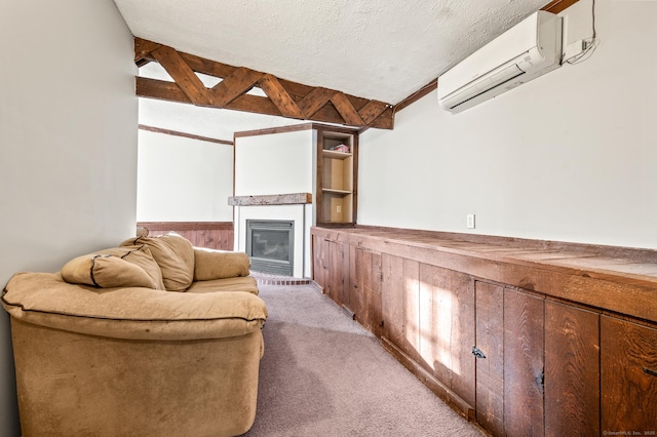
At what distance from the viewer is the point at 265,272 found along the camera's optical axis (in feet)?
14.6

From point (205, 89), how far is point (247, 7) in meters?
0.87

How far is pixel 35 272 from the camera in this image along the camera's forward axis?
121 cm

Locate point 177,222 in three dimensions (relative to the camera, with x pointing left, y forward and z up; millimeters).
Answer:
(2668, 4715, -63)

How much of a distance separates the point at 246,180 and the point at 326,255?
7.01 ft

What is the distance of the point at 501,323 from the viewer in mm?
1239

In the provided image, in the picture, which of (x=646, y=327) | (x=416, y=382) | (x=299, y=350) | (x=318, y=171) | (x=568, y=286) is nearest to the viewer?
(x=646, y=327)

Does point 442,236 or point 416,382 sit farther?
point 442,236

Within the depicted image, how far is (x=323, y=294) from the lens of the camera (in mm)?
3557

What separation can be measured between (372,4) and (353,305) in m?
2.49

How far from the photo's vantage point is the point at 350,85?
2779mm

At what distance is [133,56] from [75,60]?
900 mm

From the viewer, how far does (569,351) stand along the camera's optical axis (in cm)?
99

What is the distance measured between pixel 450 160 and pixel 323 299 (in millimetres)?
2180

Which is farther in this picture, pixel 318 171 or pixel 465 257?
pixel 318 171

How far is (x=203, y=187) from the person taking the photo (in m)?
4.95

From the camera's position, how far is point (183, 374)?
43.6 inches

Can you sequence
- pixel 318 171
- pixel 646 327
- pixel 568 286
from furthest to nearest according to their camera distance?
pixel 318 171, pixel 568 286, pixel 646 327

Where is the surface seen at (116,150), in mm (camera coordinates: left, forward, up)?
(1561, 1971, 503)

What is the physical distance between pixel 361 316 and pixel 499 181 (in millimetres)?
1654

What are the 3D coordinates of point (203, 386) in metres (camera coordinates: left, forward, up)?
(0.53, 1.13, -0.71)

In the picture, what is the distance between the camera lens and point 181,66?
7.55ft

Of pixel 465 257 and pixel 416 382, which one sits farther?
pixel 416 382
